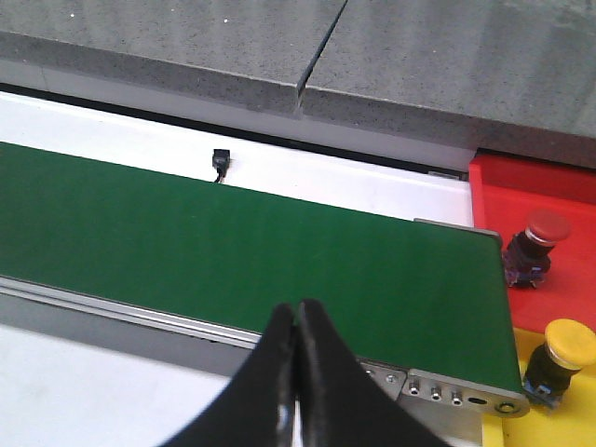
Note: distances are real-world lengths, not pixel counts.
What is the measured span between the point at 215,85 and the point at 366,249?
0.987 ft

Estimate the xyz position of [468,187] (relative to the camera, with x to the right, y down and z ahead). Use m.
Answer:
(0.216, -0.031, 0.573)

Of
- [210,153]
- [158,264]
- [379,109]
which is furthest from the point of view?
[210,153]

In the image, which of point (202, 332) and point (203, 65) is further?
point (203, 65)

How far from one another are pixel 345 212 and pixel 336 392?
1.145 feet

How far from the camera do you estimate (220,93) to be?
571mm

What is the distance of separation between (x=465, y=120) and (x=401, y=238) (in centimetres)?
19.9

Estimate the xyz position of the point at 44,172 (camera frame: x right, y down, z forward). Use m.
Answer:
(-0.234, -0.037, 0.431)

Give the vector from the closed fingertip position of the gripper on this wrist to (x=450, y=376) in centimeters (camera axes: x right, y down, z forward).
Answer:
(10.1, 7.8, 19.4)

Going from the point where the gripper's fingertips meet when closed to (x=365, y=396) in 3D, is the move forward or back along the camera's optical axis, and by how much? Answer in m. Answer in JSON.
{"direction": "back", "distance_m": 0.043}

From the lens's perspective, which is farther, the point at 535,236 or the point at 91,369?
the point at 535,236

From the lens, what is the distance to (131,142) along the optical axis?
1.952 feet

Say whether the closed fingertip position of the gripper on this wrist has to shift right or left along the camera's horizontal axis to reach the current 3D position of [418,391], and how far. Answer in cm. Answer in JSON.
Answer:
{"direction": "right", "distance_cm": 8.1}

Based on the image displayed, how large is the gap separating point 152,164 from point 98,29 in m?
0.206

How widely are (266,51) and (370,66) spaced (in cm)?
13.5

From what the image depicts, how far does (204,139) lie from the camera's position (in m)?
0.611

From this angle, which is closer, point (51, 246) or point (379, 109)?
point (51, 246)

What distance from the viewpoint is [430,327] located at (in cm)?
33.8

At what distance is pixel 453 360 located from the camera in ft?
1.048

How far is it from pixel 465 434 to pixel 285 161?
1.187 ft

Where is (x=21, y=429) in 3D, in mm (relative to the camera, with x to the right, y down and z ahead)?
(-195, 155, 330)

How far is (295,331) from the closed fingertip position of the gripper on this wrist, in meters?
0.020

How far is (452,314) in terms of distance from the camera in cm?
34.8

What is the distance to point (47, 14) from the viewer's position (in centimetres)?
63.4

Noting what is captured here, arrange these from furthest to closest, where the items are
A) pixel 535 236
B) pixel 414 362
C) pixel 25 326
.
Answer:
pixel 535 236 > pixel 25 326 > pixel 414 362

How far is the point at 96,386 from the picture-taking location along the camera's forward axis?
0.357 m

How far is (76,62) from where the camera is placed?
594mm
